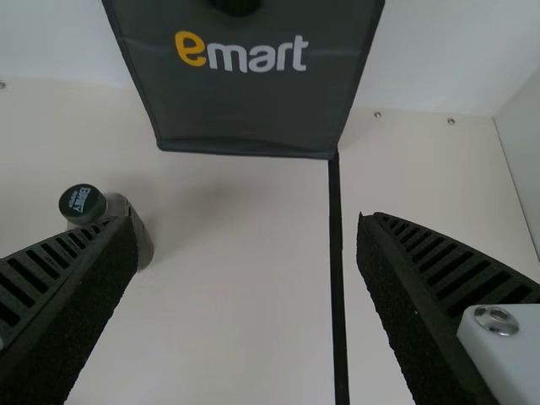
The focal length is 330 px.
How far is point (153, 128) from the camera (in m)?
0.520
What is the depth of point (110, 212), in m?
0.353
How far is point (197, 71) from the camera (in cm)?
39.7
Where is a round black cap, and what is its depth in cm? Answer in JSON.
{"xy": [81, 204], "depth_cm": 32.2}
